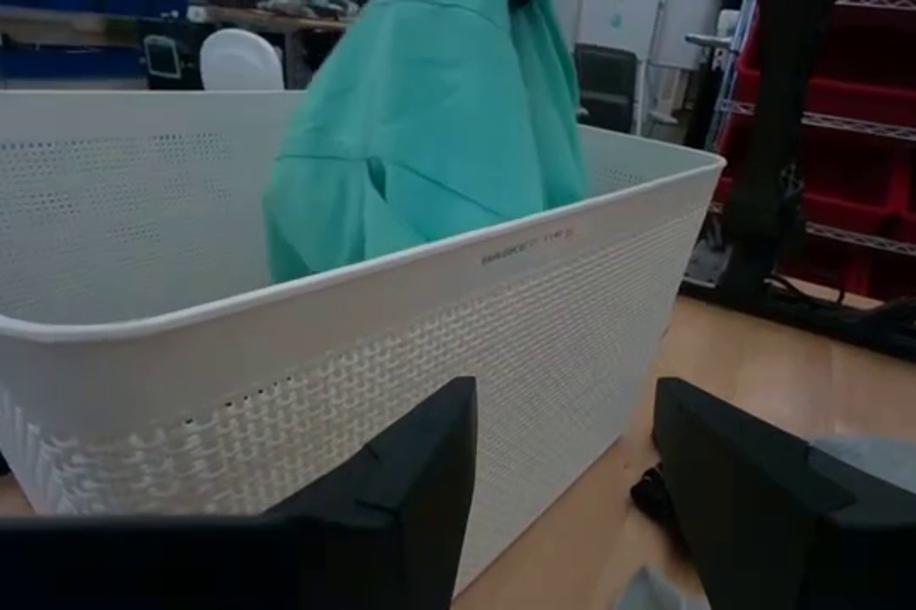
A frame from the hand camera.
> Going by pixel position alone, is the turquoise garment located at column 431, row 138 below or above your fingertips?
above
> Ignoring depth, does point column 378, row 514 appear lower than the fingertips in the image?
yes
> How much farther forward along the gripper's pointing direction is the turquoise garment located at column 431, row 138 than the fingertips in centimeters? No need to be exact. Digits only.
16
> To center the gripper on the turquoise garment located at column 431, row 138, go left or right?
left
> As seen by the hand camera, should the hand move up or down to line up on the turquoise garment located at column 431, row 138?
up
